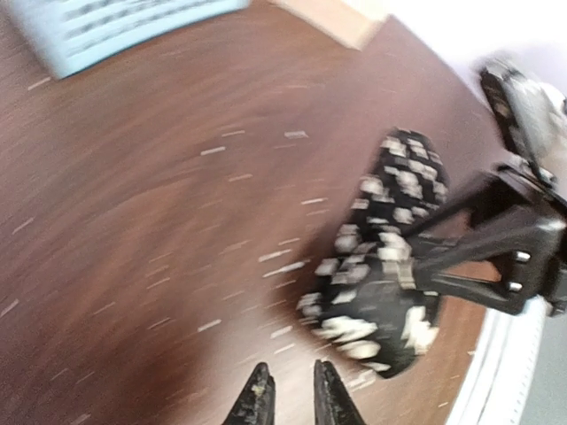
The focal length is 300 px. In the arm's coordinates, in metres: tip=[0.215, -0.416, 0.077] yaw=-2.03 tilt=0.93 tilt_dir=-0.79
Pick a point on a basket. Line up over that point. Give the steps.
Basket: at (72, 33)
Going straight down, the gripper lands at: (247, 363)
Gap right in the picture ≈ -0.146 m
Gap up in the picture ≈ 0.172 m
Picture right, in the arm's axes = (cos(yaw), sin(yaw)) = (cos(-2.03), sin(-2.03)) = (-0.443, -0.896)
Picture up, in the arm's axes = (-sin(yaw), cos(yaw)) = (0.896, -0.443)
Move = gap right × picture right + gap up × picture up = -0.146 × (-0.443, -0.896) + 0.172 × (0.896, -0.443) = (0.219, 0.055) m
Goal = tip + move = (0.215, -0.416) + (0.219, 0.055) = (0.434, -0.361) m
Distance to move = √(0.219² + 0.055²) = 0.226 m
Already lined up (within 0.02 m)? 0.226 ≥ 0.02, so no
